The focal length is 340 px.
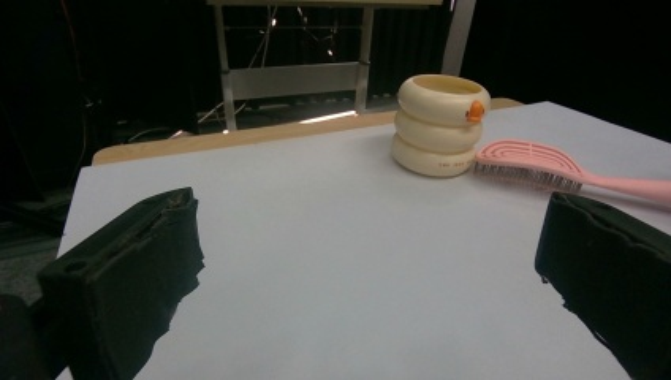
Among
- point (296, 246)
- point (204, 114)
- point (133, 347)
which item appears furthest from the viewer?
point (204, 114)

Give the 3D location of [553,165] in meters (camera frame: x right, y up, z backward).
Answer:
(0.243, 0.028, -0.381)

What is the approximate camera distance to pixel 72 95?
48.24 inches

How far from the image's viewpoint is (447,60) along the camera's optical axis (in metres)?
2.404

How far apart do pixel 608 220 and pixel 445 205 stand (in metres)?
0.298

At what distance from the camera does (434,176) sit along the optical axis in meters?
0.410

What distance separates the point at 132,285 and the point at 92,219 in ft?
1.006

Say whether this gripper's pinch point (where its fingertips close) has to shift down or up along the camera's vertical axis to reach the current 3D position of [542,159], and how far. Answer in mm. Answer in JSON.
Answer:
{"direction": "up", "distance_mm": 44}

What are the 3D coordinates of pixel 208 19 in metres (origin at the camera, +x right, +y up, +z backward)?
(-0.610, 0.818, -1.635)

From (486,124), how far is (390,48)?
196.3 centimetres

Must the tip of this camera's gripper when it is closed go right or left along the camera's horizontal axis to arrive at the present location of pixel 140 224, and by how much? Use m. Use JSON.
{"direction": "left", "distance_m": 0.051}

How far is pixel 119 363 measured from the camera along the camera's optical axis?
2.46 inches

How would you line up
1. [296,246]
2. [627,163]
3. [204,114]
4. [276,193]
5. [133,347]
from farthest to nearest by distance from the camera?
[204,114] > [627,163] > [276,193] > [296,246] > [133,347]

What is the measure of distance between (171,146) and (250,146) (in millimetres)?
118

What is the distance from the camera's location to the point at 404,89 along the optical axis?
0.384 metres

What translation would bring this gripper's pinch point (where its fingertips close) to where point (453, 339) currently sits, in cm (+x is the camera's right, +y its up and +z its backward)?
(6.8, -9.1, -11.3)

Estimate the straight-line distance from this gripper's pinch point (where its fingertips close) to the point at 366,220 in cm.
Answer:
22.0

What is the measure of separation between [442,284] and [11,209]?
150.5cm

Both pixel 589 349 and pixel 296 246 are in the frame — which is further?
pixel 296 246

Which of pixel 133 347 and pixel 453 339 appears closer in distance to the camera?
pixel 133 347

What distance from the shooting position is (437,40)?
237.0 centimetres

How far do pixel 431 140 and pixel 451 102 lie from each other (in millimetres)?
45

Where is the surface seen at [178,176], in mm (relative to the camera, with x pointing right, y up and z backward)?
(-174, 16, -379)

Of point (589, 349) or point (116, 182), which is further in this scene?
point (116, 182)

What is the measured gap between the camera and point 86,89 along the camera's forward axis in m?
1.471

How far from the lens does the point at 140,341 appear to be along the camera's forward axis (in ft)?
0.222

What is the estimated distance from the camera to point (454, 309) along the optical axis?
0.248 m
